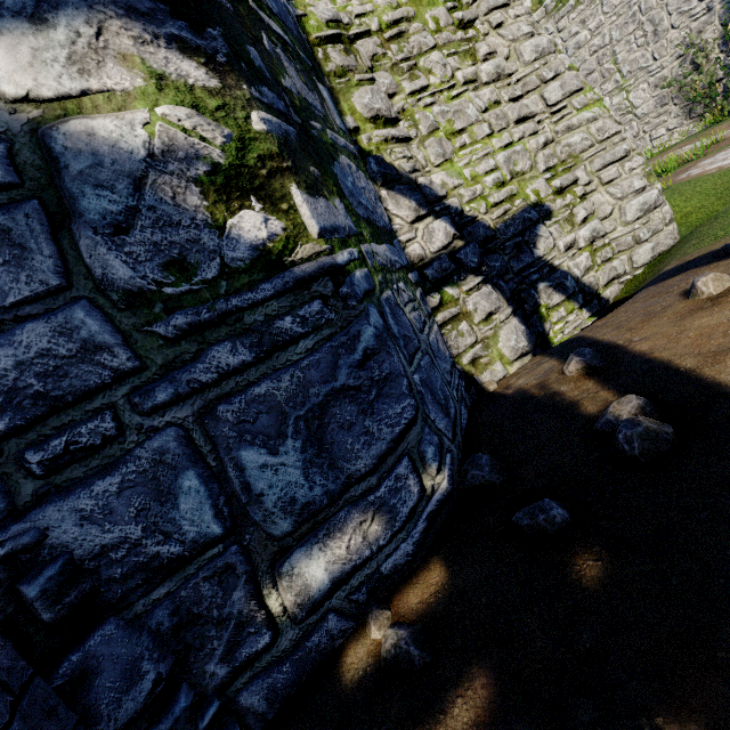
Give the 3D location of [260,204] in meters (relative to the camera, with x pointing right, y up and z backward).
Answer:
(-0.53, 0.82, -1.87)

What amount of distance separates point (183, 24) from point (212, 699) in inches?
125

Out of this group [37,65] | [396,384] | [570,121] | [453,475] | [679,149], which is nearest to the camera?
[37,65]

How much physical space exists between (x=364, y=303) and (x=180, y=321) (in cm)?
110

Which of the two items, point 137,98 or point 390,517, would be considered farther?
point 390,517

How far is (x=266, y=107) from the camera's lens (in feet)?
6.88

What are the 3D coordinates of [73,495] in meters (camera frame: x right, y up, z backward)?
(-1.18, -0.53, -1.47)

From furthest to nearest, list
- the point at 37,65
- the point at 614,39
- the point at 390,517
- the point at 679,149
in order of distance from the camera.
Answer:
the point at 614,39 → the point at 679,149 → the point at 390,517 → the point at 37,65

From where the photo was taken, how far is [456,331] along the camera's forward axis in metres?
4.76

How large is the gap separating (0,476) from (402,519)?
1827 mm

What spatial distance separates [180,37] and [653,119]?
22.9 meters

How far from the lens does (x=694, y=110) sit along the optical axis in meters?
15.7

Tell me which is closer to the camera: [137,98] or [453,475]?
[137,98]

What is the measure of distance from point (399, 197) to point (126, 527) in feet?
15.2

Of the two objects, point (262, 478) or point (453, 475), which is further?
point (453, 475)

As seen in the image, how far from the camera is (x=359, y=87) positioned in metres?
4.95

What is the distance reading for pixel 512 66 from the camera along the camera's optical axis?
5.95 meters

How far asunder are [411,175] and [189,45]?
3.75 m

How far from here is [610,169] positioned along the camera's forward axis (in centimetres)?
596

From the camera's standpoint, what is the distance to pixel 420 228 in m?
4.89

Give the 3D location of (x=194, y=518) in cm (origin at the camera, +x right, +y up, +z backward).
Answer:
(-77, -70, -166)

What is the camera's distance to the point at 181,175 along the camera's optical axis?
164 cm

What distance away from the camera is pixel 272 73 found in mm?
2406
